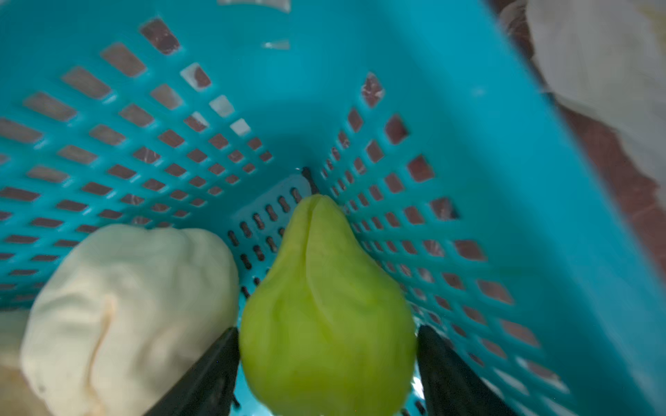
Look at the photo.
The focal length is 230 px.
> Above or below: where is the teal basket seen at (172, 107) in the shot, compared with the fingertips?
above
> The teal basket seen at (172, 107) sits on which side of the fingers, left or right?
left
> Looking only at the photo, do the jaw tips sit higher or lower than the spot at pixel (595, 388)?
higher
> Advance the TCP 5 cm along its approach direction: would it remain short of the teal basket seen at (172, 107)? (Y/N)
N
